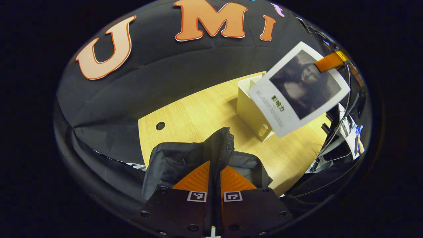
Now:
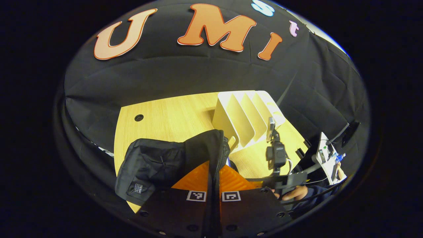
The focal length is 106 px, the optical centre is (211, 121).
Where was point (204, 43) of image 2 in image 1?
[205, 35]
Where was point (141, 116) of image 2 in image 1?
[162, 123]
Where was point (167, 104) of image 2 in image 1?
[185, 105]
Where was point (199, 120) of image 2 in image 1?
[223, 113]
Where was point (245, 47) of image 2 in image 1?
[246, 32]
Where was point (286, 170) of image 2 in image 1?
[317, 149]
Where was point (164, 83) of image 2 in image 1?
[175, 84]
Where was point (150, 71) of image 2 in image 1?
[157, 76]
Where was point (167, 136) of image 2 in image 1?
[196, 137]
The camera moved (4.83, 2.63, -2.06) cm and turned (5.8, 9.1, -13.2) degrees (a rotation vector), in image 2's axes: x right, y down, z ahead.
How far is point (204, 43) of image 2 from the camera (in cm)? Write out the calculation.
Same point in image 1: (205, 35)
Lens distortion: too large to triangulate
Depth ~ 37.8 cm
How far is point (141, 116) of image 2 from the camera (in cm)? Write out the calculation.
Same point in image 1: (162, 123)
Lens distortion: too large to triangulate
Depth ~ 51.8 cm
